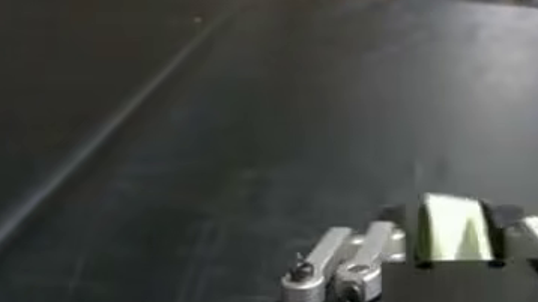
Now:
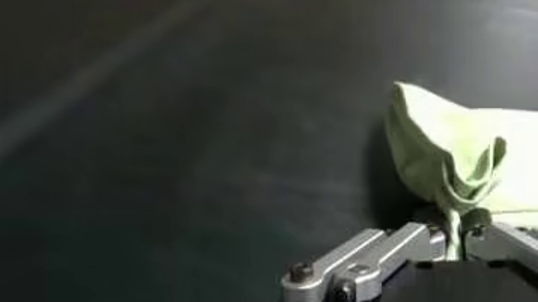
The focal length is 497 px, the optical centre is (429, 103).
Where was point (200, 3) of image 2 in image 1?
[165, 79]
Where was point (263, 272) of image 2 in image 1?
out of view
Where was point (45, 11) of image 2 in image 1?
out of view
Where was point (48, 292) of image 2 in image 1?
out of view
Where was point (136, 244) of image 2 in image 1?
out of view
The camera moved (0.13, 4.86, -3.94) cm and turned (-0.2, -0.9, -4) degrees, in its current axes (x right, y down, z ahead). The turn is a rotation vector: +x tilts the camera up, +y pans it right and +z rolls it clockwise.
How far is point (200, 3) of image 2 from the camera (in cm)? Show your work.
In image 1: (165, 79)
Lens distortion: small
With the camera's turn undone = (165, 79) rotated by (0.2, 0.9, 4) degrees = (177, 60)
Parallax in y = 60 - 3 = 57 px
Pixels from centre = 60 - 103 = -43 px
Depth = (focal length * move down - pixels from centre * move ahead) / parallax = (497 * 4.86 - (-43) * (-3.94)) / 57 = (2415.42 - 169.42) / 57 = 2246 / 57 = 39.4 cm
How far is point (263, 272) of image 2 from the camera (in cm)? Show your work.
In image 1: out of view, so can't triangulate
Estimated depth ≈ 19.0 cm
